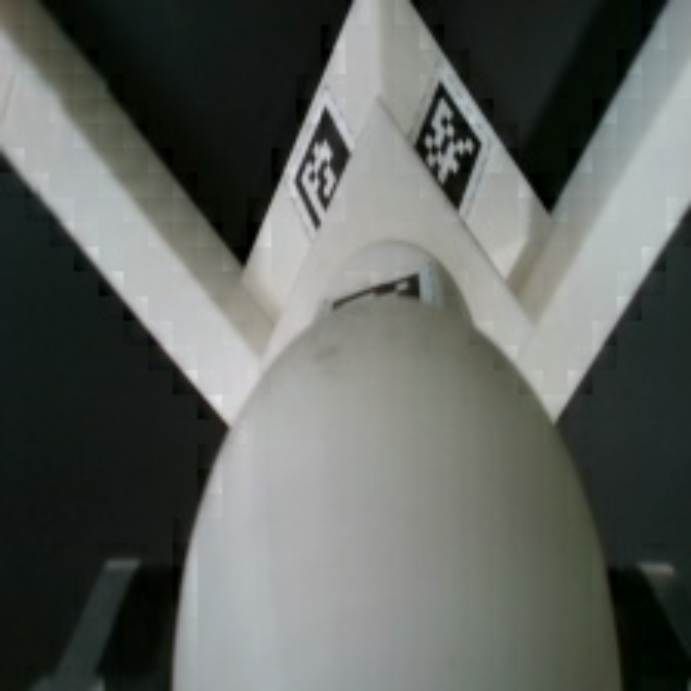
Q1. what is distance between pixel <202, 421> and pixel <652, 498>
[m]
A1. ~0.202m

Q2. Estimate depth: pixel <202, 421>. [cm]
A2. ~22.1cm

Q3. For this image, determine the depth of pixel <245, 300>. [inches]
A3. ~7.7in

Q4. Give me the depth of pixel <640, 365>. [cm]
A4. ~20.4cm

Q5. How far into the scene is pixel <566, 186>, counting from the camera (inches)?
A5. ~7.5in

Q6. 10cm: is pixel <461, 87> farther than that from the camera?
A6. yes

